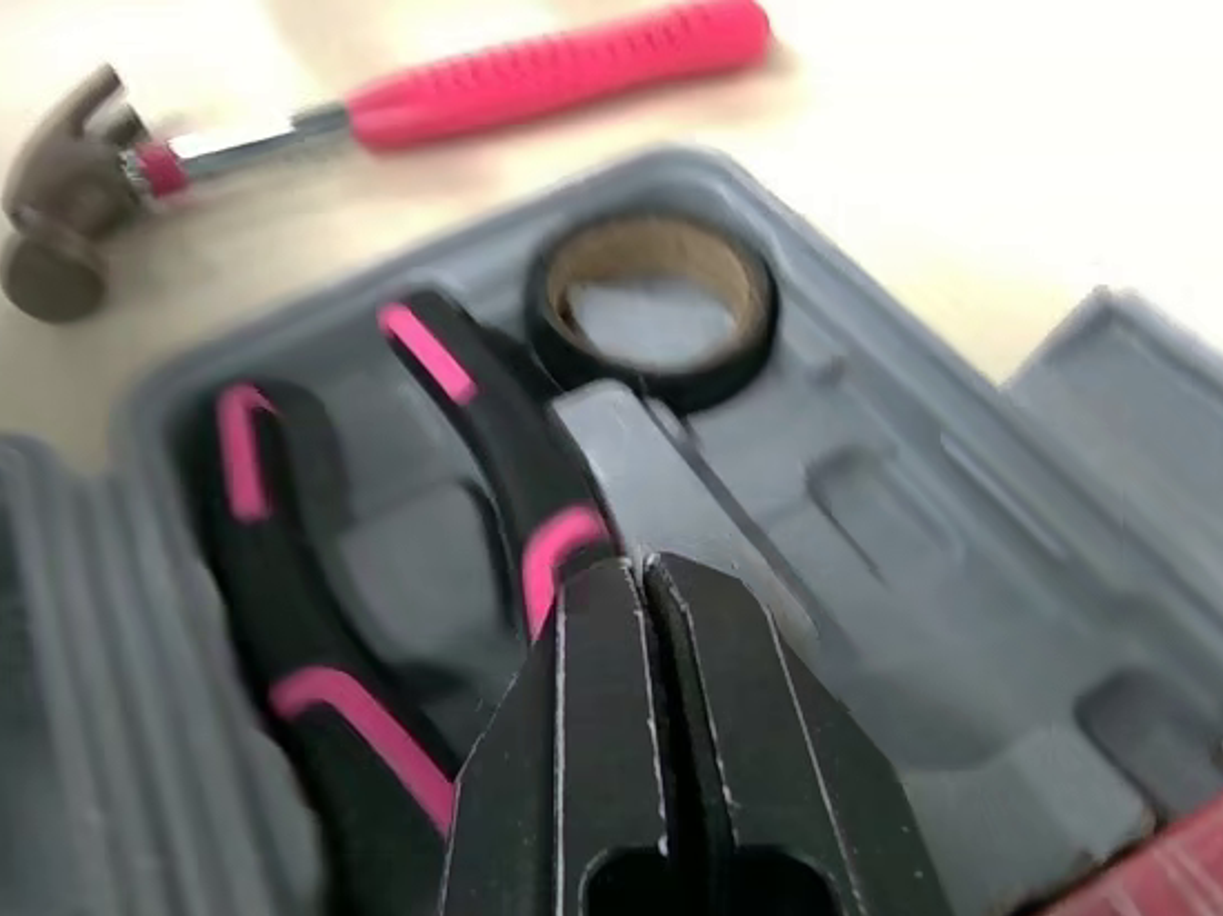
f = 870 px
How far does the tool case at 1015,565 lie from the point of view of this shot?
It's 11.3 cm away.

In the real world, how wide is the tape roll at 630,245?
roughly 4.2 cm

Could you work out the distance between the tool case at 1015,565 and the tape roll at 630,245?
My estimate is 8.4 cm.

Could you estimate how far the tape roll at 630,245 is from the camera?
15.4 cm or so.

